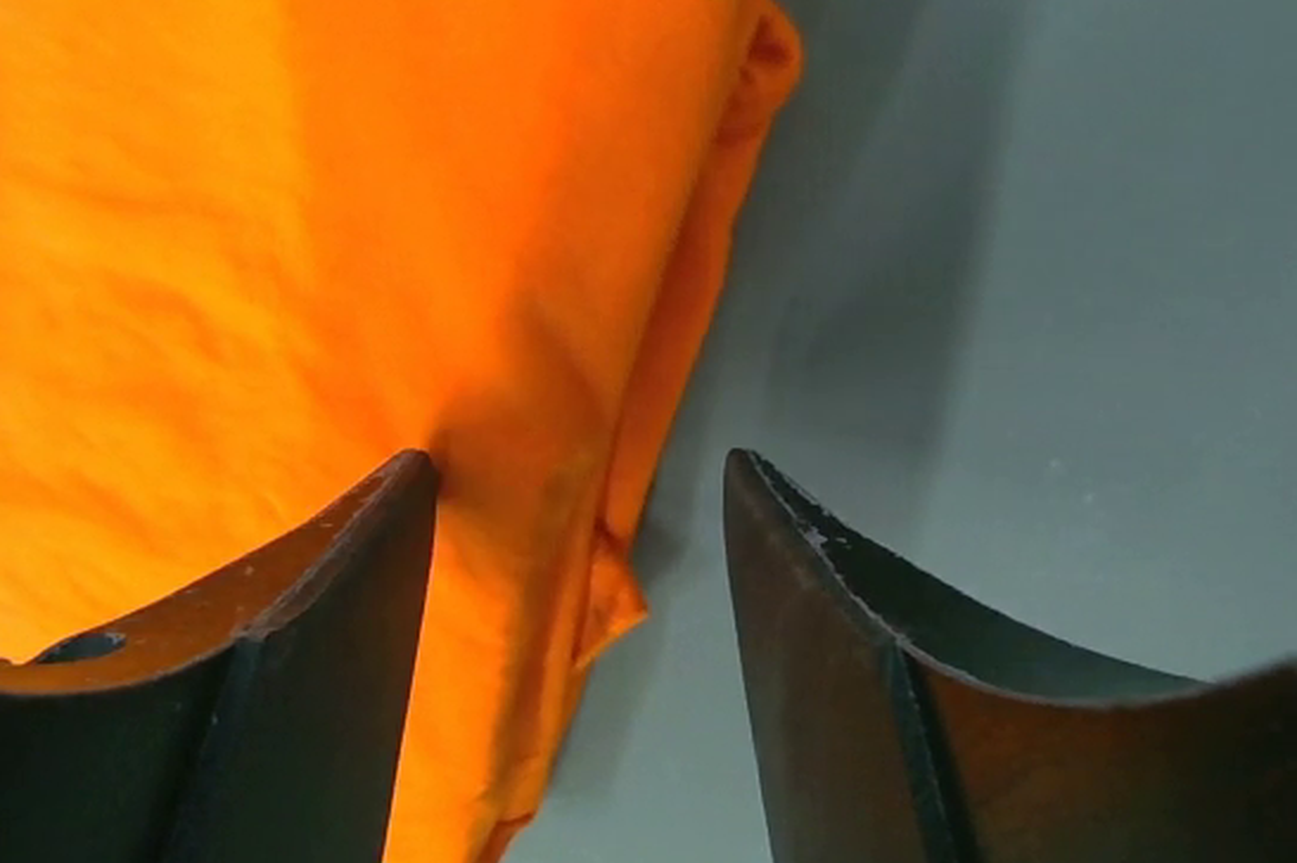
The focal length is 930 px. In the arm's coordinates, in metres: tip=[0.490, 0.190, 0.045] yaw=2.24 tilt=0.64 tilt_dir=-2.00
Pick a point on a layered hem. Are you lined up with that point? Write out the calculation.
Layered hem: at (636, 477)
Where the gripper would land if it went straight down: (576, 468)
Error right in the picture ≈ 0.008 m
Error up in the picture ≈ -0.004 m
Picture right, in the arm's axes = (cos(yaw), sin(yaw)) = (cos(2.24), sin(2.24)) = (-0.620, 0.784)
Picture up, in the arm's axes = (-sin(yaw), cos(yaw)) = (-0.784, -0.620)
Move = error right * picture right + error up * picture up = 0.008 * (-0.620, 0.784) + (-0.004) * (-0.784, -0.620) = (-0.002, 0.009) m
New position = tip + move = (0.490, 0.190) + (-0.002, 0.009) = (0.488, 0.199) m
Distance to move = sqrt((-0.002)^2 + 0.009^2) = 0.009 m
Lined up (within 0.02 m)? 0.009 < 0.02, so yes
